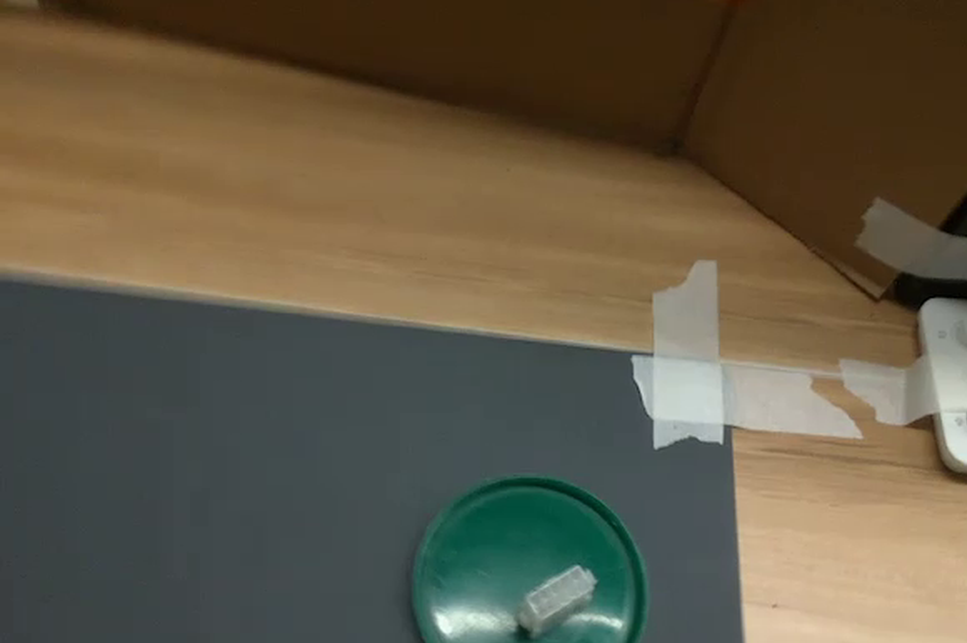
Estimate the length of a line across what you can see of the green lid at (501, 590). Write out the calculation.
Real span ≈ 8.7 cm
Edges: (412, 590), (646, 590)
Apparent span = 646 - 412 = 234 px
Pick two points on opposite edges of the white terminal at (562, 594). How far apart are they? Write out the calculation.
Real span ≈ 3.2 cm
Edges: (519, 625), (593, 573)
Apparent span = sqrt((593 - 519)^2 + (625 - 573)^2) = 90 px
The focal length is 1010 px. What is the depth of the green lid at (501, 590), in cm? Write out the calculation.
Distance from the camera = focal length * real span / apparent span = 1010 * 8.7 / 234 = 37.6 cm
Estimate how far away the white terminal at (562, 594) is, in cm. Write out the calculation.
Distance from the camera = focal length * real span / apparent span = 1010 * 3.2 / 90 = 35.9 cm
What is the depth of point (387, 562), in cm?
37.5
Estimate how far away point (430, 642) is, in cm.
35.7
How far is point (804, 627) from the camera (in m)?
0.387
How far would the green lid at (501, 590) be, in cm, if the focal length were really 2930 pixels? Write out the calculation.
Distance from the camera = focal length * real span / apparent span = 2930 * 8.7 / 234 = 108.9 cm
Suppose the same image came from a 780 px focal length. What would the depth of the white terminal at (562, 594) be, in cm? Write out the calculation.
Distance from the camera = focal length * real span / apparent span = 780 * 3.2 / 90 = 27.7 cm
